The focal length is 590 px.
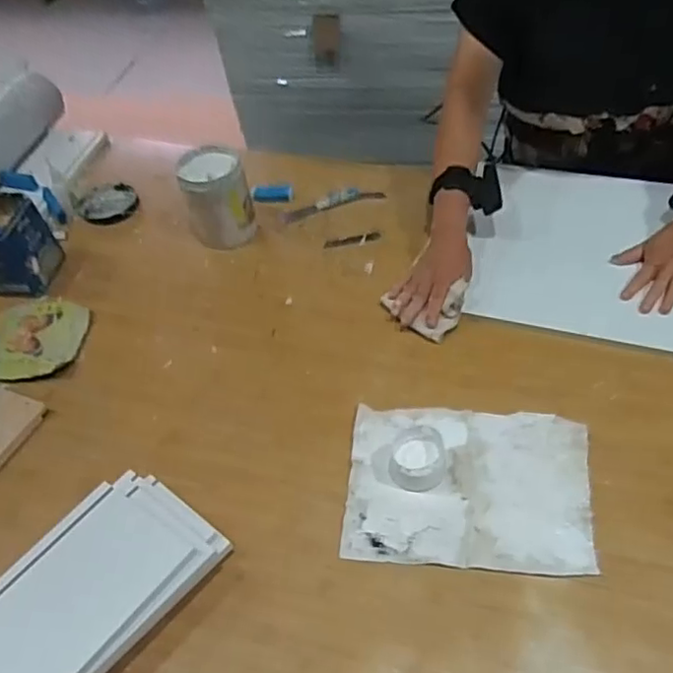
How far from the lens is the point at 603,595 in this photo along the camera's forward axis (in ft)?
1.789

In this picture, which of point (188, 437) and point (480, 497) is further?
point (188, 437)

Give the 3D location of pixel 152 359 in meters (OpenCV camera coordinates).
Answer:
(-0.261, 0.042, 0.888)

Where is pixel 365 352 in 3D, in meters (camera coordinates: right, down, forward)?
(0.042, 0.029, 0.836)

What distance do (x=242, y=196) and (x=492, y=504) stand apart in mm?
625

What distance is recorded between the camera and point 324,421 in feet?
2.498

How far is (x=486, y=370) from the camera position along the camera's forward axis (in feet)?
2.587

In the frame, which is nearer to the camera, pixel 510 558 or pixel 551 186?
pixel 510 558

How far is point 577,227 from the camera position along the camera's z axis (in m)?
0.945

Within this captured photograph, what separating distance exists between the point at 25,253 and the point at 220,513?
21.45 inches

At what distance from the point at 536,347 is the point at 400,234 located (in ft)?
1.033

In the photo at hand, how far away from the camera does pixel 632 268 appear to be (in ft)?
2.834

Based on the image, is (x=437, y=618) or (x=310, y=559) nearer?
(x=437, y=618)

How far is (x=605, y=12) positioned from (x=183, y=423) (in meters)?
0.794

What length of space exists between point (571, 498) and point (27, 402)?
722 mm

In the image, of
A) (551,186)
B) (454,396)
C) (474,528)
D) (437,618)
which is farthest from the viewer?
(551,186)

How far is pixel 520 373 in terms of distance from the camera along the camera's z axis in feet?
2.558

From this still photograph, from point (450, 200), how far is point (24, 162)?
2.727 ft

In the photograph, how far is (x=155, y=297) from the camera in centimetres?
97.7

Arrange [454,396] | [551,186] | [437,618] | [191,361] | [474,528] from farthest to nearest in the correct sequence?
[551,186], [191,361], [454,396], [474,528], [437,618]

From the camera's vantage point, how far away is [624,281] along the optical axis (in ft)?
2.788

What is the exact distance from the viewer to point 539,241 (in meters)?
0.942

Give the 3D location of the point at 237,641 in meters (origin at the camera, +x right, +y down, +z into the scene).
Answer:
(-0.101, 0.312, 0.564)
